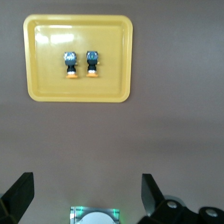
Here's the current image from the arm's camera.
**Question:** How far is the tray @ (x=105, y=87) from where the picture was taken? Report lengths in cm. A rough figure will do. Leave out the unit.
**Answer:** 62

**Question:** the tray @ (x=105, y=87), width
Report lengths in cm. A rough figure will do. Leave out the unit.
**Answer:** 33

